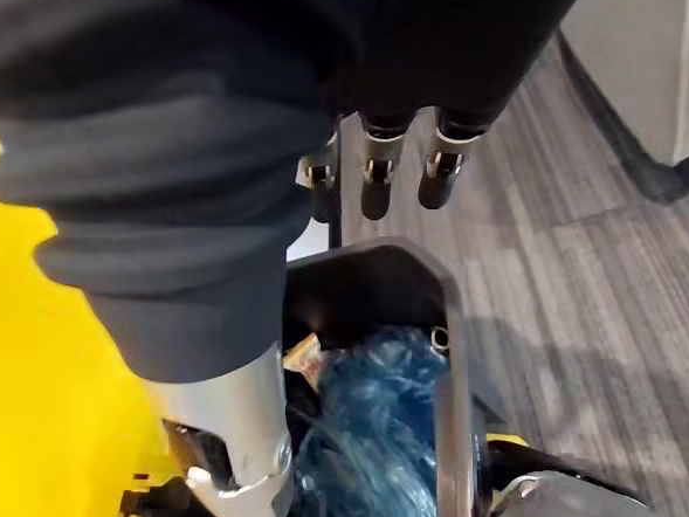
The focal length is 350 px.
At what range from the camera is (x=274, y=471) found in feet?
0.362

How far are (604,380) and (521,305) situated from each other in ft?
0.512

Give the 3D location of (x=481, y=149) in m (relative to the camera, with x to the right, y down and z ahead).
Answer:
(0.304, -0.241, 0.816)

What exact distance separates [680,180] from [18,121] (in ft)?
2.565

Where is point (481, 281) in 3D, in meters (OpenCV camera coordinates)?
(0.256, 0.044, 0.671)

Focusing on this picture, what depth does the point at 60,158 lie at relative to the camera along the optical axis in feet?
0.131

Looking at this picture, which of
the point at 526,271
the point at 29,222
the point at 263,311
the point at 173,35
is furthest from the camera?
the point at 526,271

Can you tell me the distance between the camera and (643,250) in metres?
0.558

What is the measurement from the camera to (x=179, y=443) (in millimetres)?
74

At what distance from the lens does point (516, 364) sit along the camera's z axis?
1.870ft

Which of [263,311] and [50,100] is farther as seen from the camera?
[263,311]

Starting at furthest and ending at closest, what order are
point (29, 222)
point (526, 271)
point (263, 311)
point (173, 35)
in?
point (526, 271)
point (29, 222)
point (263, 311)
point (173, 35)

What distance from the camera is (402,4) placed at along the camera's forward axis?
0.044 metres

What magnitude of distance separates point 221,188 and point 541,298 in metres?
0.657

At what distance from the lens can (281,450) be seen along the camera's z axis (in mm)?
106

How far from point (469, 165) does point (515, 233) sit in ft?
0.698

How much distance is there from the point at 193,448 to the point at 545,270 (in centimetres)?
66.3

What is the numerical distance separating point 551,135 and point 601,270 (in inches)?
12.13

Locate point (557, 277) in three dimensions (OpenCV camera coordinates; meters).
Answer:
(0.354, 0.033, 0.603)

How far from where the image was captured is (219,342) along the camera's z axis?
0.198 ft

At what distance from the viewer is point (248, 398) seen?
0.072 m

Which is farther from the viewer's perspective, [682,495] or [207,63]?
[682,495]

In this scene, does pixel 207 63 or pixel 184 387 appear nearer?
pixel 207 63
